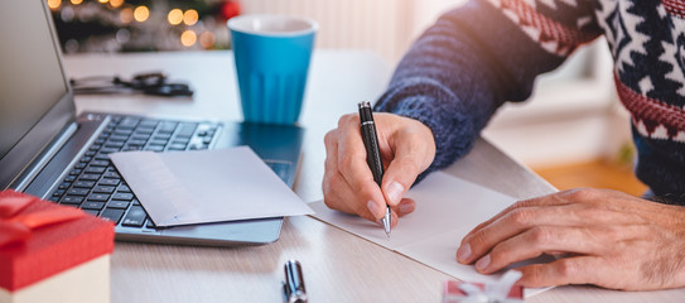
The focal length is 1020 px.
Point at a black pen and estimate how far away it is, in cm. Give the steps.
Position in the image: (374, 153)
Edge pixels: (363, 101), (389, 236)
Span in the image = sqrt((389 - 363)^2 + (236 - 101)^2) = 137 px
Physical span: about 11.4 cm
Depth = focal length * physical span / span in the image = 1020 * 11.4 / 137 = 84.9 cm
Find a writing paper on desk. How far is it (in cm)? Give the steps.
Position in the image: (433, 225)
Edge pixels: (314, 215), (549, 260)
Span in the image = sqrt((549 - 314)^2 + (260 - 215)^2) = 239 px
Physical span: about 19.7 cm
Depth = focal length * physical span / span in the image = 1020 * 19.7 / 239 = 84.1 cm
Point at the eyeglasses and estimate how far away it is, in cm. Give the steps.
Position in the image: (131, 85)
Edge pixels: (70, 82), (192, 90)
Span in the image = sqrt((192 - 70)^2 + (90 - 82)^2) = 122 px
Physical span: about 13.4 cm
Depth = focal length * physical span / span in the image = 1020 * 13.4 / 122 = 112.0 cm
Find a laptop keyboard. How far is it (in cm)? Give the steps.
Position in the image: (107, 179)
Edge pixels: (57, 202), (218, 124)
Span in the image = sqrt((218 - 57)^2 + (202 - 124)^2) = 179 px
Physical span: about 15.4 cm
Depth = focal length * physical span / span in the image = 1020 * 15.4 / 179 = 87.8 cm
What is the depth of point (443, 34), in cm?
105.4
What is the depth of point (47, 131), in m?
0.902
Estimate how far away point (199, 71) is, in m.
1.193
